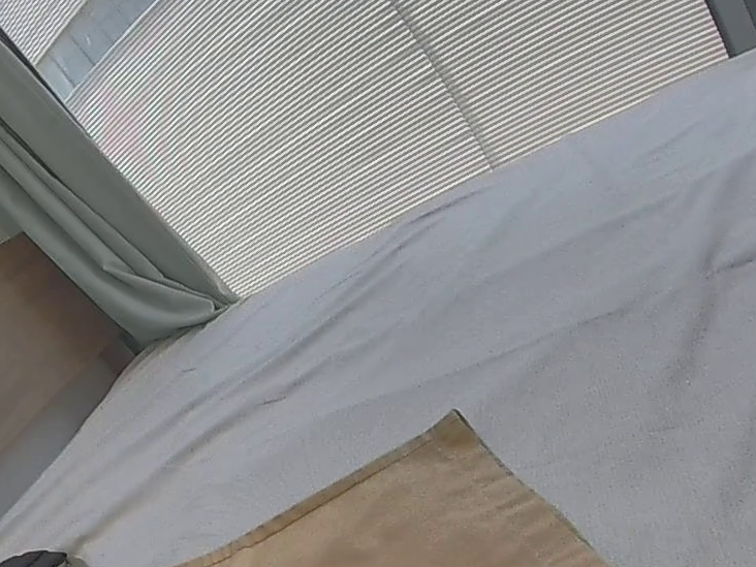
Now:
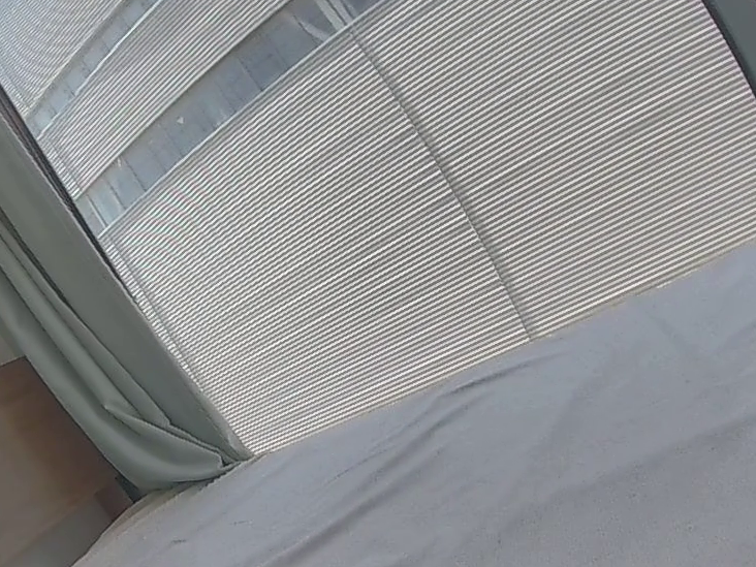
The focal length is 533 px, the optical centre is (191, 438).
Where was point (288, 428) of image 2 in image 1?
[271, 268]
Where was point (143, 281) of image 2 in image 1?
[123, 148]
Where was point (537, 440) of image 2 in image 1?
[476, 246]
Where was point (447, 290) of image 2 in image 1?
[404, 133]
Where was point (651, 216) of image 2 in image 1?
[586, 61]
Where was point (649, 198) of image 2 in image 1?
[583, 45]
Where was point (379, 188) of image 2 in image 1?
[336, 44]
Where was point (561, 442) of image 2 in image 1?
[494, 245]
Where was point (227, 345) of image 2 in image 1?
[208, 199]
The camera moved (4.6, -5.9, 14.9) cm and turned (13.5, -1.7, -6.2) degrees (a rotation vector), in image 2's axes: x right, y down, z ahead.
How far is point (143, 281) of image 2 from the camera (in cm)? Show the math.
Match in image 1: (123, 148)
Lens distortion: too large to triangulate
Estimated depth ~ 124.3 cm
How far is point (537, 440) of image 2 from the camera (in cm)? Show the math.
Match in image 1: (476, 246)
Lens distortion: too large to triangulate
Estimated depth ~ 50.3 cm
